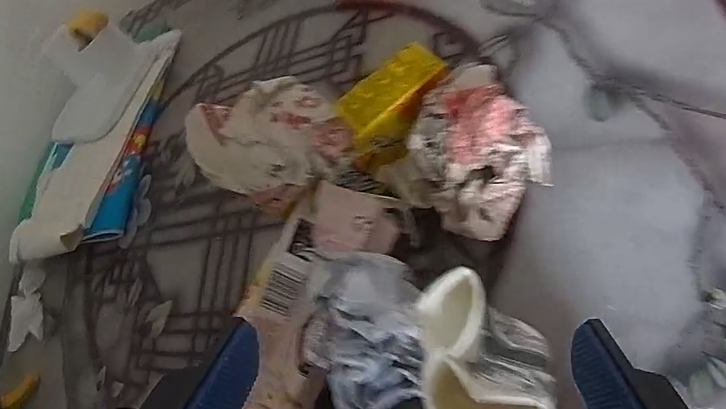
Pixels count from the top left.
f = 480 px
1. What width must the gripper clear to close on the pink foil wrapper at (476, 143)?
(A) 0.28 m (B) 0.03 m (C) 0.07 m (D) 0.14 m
(C)
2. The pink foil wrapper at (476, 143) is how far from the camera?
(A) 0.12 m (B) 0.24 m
(B)
